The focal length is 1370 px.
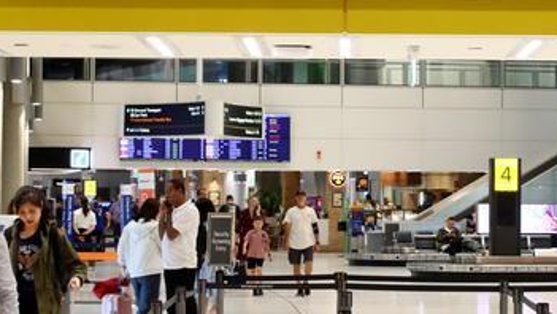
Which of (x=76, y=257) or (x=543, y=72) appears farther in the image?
(x=543, y=72)

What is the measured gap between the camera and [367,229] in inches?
1467

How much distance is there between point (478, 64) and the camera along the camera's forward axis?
38527 millimetres

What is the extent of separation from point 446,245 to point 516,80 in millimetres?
9778

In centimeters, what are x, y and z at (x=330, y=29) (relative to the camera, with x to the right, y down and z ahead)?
(34, -84, 901)

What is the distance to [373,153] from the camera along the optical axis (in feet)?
127

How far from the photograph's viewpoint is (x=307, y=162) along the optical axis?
38014 mm

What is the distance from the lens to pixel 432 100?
38.8 metres

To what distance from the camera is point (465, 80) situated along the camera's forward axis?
3894cm

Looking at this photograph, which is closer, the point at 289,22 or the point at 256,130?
the point at 289,22

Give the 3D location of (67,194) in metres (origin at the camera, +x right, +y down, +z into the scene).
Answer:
(-4.82, 0.86, 31.53)

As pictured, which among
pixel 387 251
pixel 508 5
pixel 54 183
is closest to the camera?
pixel 508 5

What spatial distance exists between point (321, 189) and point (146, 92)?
8.50 m

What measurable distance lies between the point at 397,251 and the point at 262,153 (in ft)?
17.6

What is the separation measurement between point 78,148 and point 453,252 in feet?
40.0

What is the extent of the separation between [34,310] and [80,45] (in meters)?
1.92

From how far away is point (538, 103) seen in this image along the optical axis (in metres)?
39.1

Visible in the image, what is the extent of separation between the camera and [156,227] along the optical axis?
529 inches

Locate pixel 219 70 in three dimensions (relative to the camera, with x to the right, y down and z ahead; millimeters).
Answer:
(-1642, -2424, 38569)

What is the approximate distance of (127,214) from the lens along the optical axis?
92.6 ft

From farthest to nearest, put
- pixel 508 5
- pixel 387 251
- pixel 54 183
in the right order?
pixel 54 183, pixel 387 251, pixel 508 5

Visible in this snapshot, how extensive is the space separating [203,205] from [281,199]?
27.1 meters

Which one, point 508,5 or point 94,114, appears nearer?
point 508,5
